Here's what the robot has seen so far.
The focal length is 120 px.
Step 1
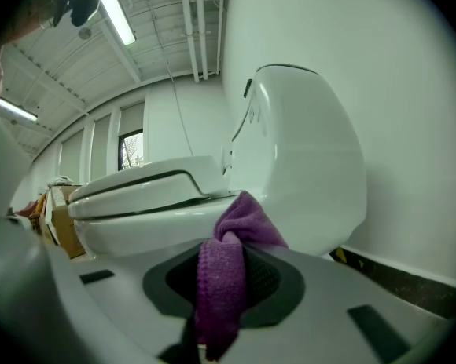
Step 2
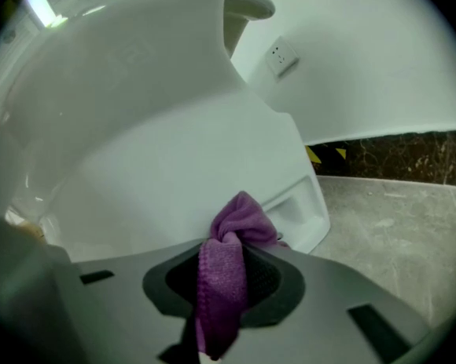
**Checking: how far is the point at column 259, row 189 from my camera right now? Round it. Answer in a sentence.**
Looking through the camera, the point at column 259, row 189 is about 5 inches away.

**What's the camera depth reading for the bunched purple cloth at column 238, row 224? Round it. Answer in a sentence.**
The z-distance from the camera to the bunched purple cloth at column 238, row 224 is 4 inches.

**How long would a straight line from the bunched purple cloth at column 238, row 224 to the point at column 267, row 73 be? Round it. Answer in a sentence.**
The vector from the bunched purple cloth at column 238, row 224 to the point at column 267, row 73 has a length of 17 inches.

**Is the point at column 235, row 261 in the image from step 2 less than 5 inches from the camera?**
Yes

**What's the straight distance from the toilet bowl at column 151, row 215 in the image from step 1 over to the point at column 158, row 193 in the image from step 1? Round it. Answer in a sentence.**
Going straight from the toilet bowl at column 151, row 215 in the image from step 1 to the point at column 158, row 193 in the image from step 1 covers 1 inch.

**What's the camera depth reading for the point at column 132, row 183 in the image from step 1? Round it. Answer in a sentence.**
The point at column 132, row 183 in the image from step 1 lies at roughly 5 inches from the camera.

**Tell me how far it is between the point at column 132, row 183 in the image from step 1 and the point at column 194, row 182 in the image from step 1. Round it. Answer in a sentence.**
Between the point at column 132, row 183 in the image from step 1 and the point at column 194, row 182 in the image from step 1, the distance is 3 inches.

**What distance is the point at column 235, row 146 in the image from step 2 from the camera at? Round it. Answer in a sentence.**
As far as I can tell, the point at column 235, row 146 in the image from step 2 is 5 inches from the camera.

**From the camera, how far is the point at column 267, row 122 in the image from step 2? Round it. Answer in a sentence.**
The camera sees the point at column 267, row 122 in the image from step 2 at a depth of 5 inches.

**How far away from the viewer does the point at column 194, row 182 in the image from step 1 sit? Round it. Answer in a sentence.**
The point at column 194, row 182 in the image from step 1 sits 6 inches from the camera.

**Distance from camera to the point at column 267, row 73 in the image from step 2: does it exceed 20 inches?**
No

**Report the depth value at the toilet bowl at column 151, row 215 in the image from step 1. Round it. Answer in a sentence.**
The depth at the toilet bowl at column 151, row 215 in the image from step 1 is 5 inches.

